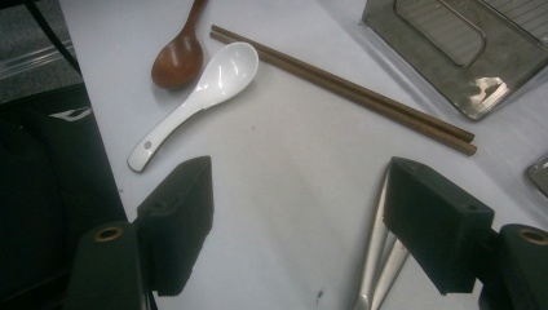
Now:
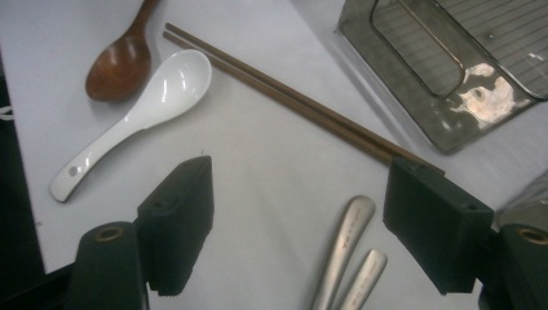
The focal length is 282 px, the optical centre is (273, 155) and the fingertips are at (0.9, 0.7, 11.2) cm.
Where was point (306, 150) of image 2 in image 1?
[345, 123]
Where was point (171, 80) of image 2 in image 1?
[224, 67]
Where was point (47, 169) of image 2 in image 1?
[123, 147]
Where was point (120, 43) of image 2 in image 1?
[177, 41]
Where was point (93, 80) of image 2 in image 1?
[157, 72]
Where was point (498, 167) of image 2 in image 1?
[524, 130]
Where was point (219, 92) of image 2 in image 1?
[263, 79]
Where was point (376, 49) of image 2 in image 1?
[400, 36]
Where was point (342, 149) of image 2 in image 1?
[377, 120]
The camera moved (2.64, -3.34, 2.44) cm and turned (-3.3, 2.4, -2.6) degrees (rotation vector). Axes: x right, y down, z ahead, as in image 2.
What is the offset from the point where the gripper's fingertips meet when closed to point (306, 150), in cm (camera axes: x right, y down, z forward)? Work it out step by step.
Match in image 1: (345, 123)
Lens distortion: small
Without the rotation = (345, 123) rotated by (3.3, -2.4, 2.6) degrees = (335, 110)
Parallax in y = 110 - 150 = -40 px
Pixels from centre = 110 - 155 = -45 px
Depth = (focal length * move down - pixels from centre * move ahead) / parallax = (282 * (-3.34) - (-45) * 2.44) / (-40) = (-941.88 - (-109.8)) / (-40) = -832.08 / (-40) = 20.8 cm
Right of the camera = (x - centre x) * depth / focal length = (306 - 273) * 20.8 / 282 = 2.4 cm
Down from the camera = (y - centre y) * depth / focal length = (150 - 155) * 20.8 / 282 = -0.4 cm
From the fingertips = (right, down, depth) - fingertips = (2.4, -0.4, 20.8) - (0.9, 0.7, 11.2) = (1.5, -1.1, 9.6) cm
Would the fingertips close on that exact spot? no
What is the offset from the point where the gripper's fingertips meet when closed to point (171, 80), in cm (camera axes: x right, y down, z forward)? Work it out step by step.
Match in image 1: (224, 67)
Lens distortion: small
Without the rotation = (224, 67) rotated by (3.3, -2.4, 2.6) degrees = (215, 46)
Parallax in x = 215 - 171 = 44 px
Pixels from centre = 215 - 273 = -58 px
Depth = (focal length * move right - pixels from centre * move ahead) / parallax = (282 * 2.64 - (-58) * 2.44) / 44 = (744.48 - (-141.52)) / 44 = 886 / 44 = 20.1 cm
Right of the camera = (x - centre x) * depth / focal length = (171 - 273) * 20.1 / 282 = -7.3 cm
Down from the camera = (y - centre y) * depth / focal length = (80 - 155) * 20.1 / 282 = -5.3 cm
From the fingertips = (right, down, depth) - fingertips = (-7.3, -5.3, 20.1) - (0.9, 0.7, 11.2) = (-8.2, -6.0, 8.9) cm
Would the fingertips close on that exact spot? no
